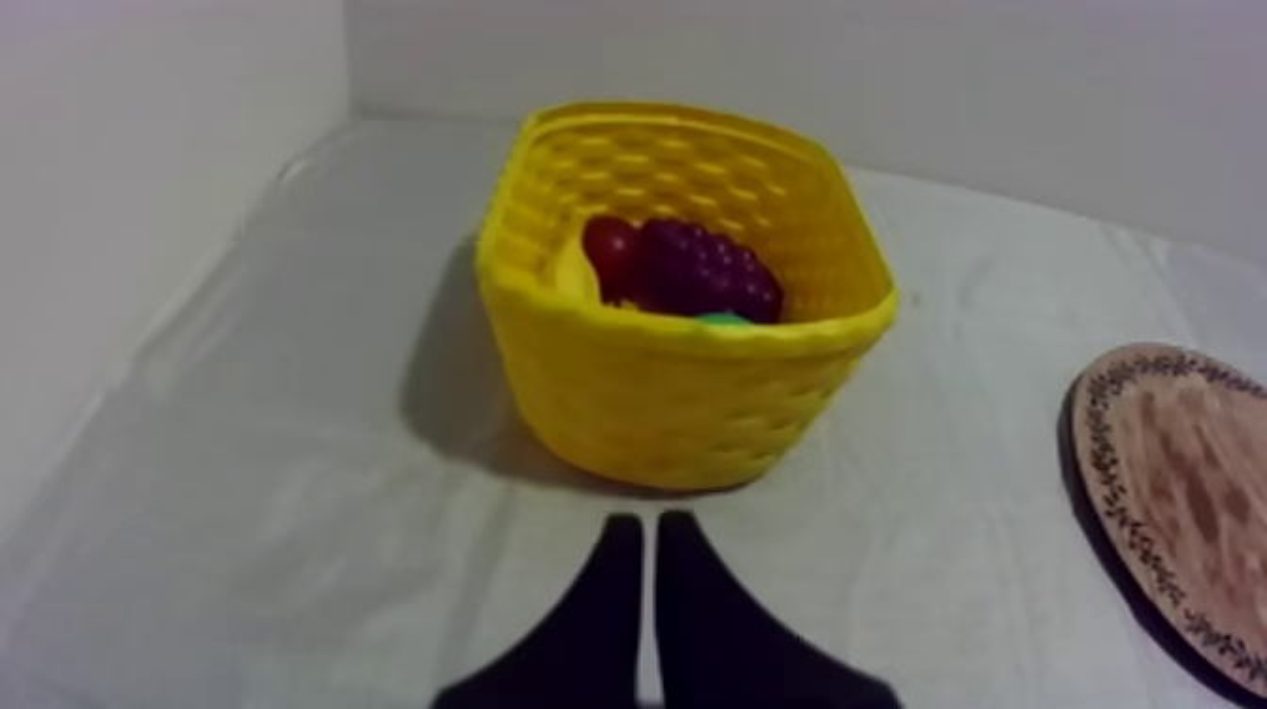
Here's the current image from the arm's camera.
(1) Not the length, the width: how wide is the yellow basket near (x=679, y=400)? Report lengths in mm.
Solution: 176 millimeters
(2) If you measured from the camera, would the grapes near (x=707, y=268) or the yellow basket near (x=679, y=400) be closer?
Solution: the yellow basket
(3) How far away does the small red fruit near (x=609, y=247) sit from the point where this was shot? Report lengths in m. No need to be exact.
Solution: 0.45 meters
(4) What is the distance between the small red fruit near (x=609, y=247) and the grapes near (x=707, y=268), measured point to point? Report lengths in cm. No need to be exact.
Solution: 6 centimeters
